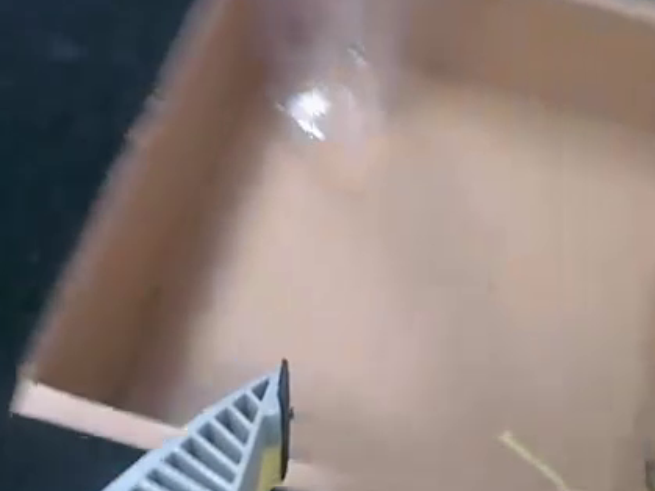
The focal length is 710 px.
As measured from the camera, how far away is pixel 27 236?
9.58 inches

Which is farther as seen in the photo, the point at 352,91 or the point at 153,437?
the point at 352,91

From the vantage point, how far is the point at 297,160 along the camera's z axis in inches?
10.01

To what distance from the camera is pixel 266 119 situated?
262 millimetres

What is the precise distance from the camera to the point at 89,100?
0.257 m

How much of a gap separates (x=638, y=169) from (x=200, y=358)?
16.4 cm

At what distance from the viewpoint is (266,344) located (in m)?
0.231

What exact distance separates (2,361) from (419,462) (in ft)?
0.436

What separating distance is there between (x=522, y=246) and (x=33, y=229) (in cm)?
16.3

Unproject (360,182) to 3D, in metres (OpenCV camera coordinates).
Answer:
(0.011, -0.022, 0.248)

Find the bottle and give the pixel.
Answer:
[324, 35]

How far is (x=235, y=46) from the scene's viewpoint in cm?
25.0

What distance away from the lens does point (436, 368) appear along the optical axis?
0.731 ft

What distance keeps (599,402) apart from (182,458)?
15.9 centimetres

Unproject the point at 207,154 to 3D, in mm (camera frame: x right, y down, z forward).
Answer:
(-41, -31, 251)

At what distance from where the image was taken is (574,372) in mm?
220
